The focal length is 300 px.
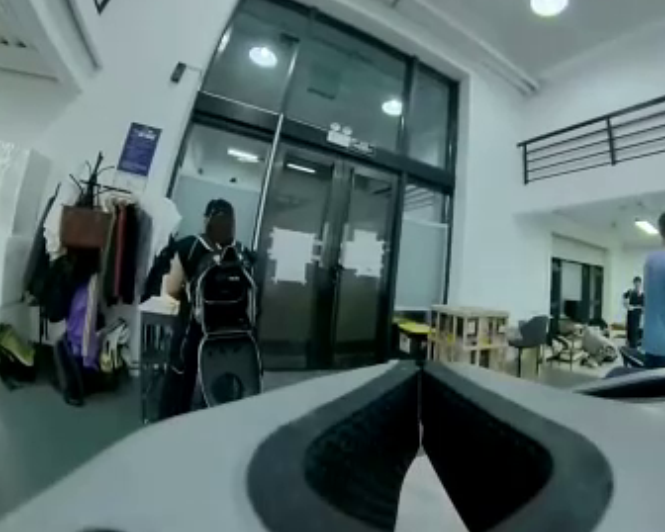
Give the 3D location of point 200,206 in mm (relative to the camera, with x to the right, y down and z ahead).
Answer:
(-1314, -550, 2940)

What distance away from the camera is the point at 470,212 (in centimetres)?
371.6

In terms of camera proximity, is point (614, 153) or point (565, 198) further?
point (565, 198)

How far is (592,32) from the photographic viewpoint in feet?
8.00

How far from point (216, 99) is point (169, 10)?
1086 millimetres

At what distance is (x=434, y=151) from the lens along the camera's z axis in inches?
155.80

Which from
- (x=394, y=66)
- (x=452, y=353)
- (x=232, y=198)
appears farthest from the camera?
(x=394, y=66)

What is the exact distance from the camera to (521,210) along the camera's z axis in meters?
3.98

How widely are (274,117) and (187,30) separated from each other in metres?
1.29

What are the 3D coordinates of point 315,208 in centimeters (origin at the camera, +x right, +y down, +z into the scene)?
(-19.8, -63.1, 333.6)

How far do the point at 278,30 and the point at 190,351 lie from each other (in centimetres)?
358.7

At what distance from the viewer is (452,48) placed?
352.0cm

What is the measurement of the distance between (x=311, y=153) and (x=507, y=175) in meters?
3.07

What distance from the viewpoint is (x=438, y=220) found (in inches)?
157.07

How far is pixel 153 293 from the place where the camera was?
2275 millimetres

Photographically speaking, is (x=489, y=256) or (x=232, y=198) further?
(x=489, y=256)

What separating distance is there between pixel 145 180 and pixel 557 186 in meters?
4.99

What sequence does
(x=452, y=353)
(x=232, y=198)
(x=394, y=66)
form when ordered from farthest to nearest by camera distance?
(x=394, y=66) → (x=232, y=198) → (x=452, y=353)

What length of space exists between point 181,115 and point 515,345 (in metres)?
4.27

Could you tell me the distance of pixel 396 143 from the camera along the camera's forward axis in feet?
12.19

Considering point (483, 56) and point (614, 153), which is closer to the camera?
point (614, 153)

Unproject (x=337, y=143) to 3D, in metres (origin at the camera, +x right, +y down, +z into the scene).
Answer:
(0.016, -1.423, 3.337)

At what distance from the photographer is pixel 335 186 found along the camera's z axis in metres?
3.41
